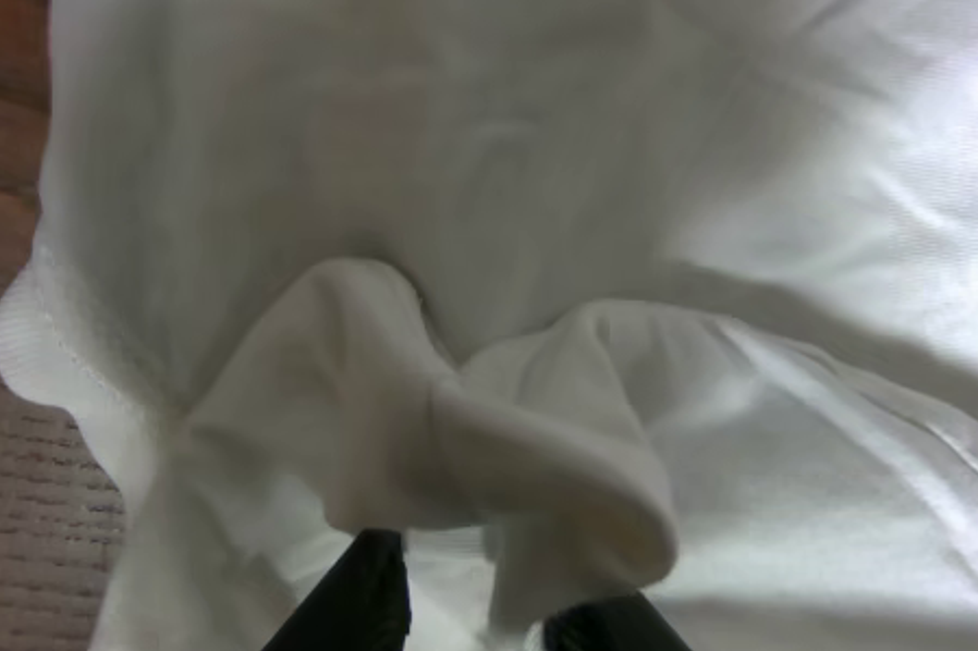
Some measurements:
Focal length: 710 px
To get the tool pointing straight at the white cloth seen at [656, 125], which way do I go and by how much? [centimeters] Answer in JSON. Count right and up as positive.
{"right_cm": 2.7, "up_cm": 5.1}
What advance is still needed to bring the fingertips level with the white cloth seen at [656, 125]? [centimeters] Answer in JSON.
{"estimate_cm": 3.5}
